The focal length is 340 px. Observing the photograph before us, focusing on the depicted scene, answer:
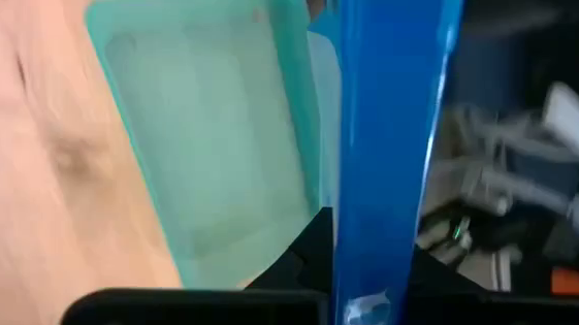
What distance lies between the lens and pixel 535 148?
1170 mm

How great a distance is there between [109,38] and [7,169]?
13.5 cm

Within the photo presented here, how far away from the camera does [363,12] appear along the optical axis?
0.045 m

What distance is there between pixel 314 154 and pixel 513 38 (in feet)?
3.498

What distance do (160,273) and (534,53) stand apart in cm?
132.2

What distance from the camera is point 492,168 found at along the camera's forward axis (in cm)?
123.1

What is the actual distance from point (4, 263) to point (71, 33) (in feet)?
0.644

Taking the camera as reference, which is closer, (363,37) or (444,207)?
(363,37)

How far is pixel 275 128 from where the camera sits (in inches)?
14.98

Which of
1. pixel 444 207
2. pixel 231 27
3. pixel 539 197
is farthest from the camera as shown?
pixel 539 197

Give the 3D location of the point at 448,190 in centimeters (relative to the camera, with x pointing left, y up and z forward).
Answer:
(-83.2, -14.6, 172.3)

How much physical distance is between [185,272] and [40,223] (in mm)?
134

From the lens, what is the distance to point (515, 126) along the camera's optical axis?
1112 millimetres

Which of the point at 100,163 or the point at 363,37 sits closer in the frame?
the point at 363,37

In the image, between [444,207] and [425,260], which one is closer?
[425,260]

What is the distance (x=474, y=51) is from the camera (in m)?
0.988

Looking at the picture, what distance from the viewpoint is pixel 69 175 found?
0.289 m

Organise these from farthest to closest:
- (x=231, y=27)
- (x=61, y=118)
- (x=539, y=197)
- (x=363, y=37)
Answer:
(x=539, y=197) → (x=231, y=27) → (x=61, y=118) → (x=363, y=37)

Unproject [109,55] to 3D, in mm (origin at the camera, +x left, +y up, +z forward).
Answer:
(158, 95, 296)

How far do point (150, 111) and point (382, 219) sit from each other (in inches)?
11.99

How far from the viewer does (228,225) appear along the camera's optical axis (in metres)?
0.362

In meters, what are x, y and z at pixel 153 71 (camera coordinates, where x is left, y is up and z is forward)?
(0.127, 0.085, 0.315)

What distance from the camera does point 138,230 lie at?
320 mm
